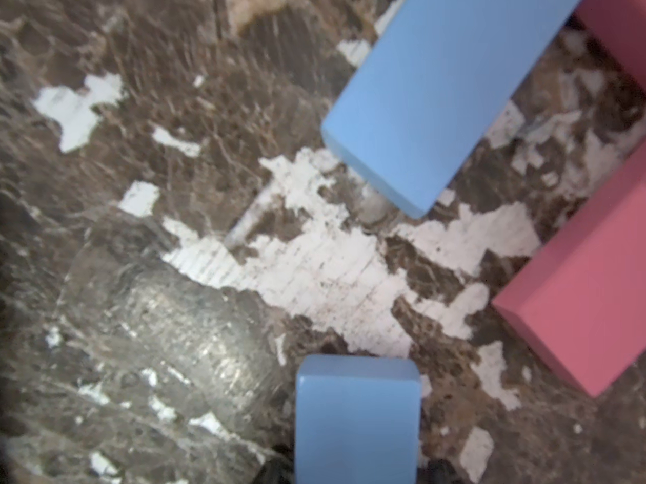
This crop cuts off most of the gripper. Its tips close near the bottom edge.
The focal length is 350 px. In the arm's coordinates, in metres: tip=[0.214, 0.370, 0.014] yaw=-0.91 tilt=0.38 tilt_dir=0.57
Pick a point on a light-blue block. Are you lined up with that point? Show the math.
Light-blue block: at (357, 413)
Where the gripper would land: (357, 481)
Offset right in the picture ≈ -0.001 m
Offset up in the picture ≈ 0.025 m
Picture right, in the arm's axes = (cos(yaw), sin(yaw)) = (cos(-0.91), sin(-0.91)) = (0.614, -0.790)
Picture up, in the arm's axes = (-sin(yaw), cos(yaw)) = (0.790, 0.614)
Move = offset right × picture right + offset up × picture up = -0.001 × (0.614, -0.790) + 0.025 × (0.790, 0.614) = (0.019, 0.016) m
New position = tip + move = (0.214, 0.370) + (0.019, 0.016) = (0.233, 0.386) m
Length of the move = √(0.019² + 0.016²) = 0.025 m
Lined up (within 0.02 m)? 0.025 ≥ 0.02, so no
